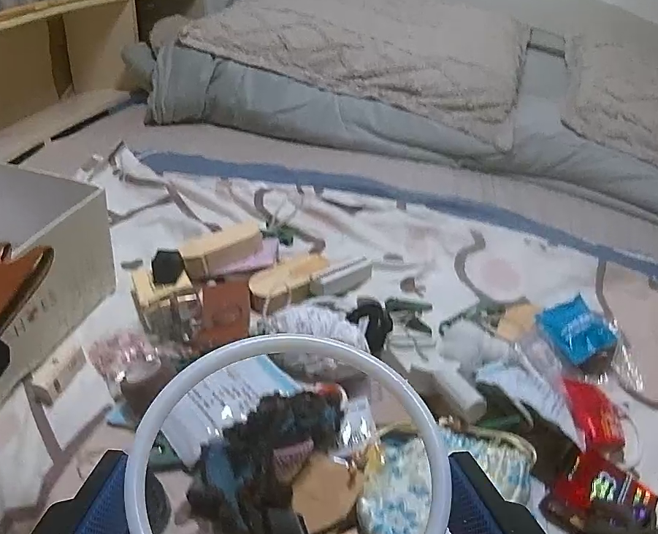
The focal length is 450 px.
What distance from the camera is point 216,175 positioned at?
0.597m

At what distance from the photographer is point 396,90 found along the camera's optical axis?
788 mm

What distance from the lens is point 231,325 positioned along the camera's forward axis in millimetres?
370

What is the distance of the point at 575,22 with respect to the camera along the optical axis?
905 mm

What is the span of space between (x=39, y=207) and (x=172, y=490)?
332mm

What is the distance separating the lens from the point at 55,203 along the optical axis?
1.292 ft

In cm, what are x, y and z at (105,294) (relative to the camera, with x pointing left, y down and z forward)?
(22.1, 2.2, 41.0)

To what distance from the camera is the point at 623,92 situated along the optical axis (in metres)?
0.719

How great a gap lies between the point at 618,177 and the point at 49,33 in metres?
1.330

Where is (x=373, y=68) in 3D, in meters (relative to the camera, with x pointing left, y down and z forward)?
(-0.089, -0.379, 0.798)

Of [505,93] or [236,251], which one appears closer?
[236,251]

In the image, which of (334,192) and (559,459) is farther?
(334,192)

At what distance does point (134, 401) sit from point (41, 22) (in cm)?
111.0

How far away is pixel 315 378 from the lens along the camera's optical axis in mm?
316

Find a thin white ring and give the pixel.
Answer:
[286, 497]

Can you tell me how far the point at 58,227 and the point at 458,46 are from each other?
0.813 meters

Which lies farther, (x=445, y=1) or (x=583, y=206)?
(x=445, y=1)

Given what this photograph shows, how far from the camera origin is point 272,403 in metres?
0.255
